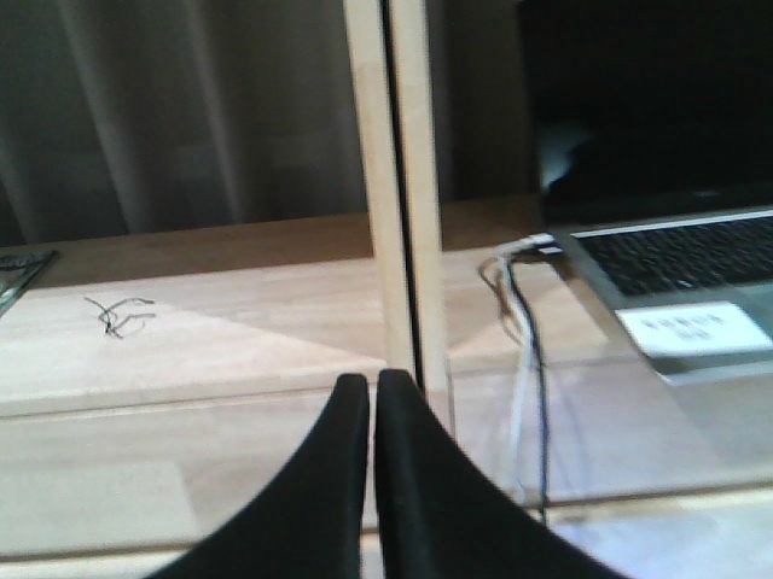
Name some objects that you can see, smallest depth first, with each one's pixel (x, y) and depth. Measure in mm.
1. wooden post: [407, 18]; 332 mm
2. wooden post: [367, 59]; 337 mm
3. black wire: [544, 408]; 437 mm
4. black wire: [112, 322]; 511 mm
5. white cable: [504, 253]; 545 mm
6. black laptop: [651, 121]; 571 mm
7. gray curtain: [117, 116]; 715 mm

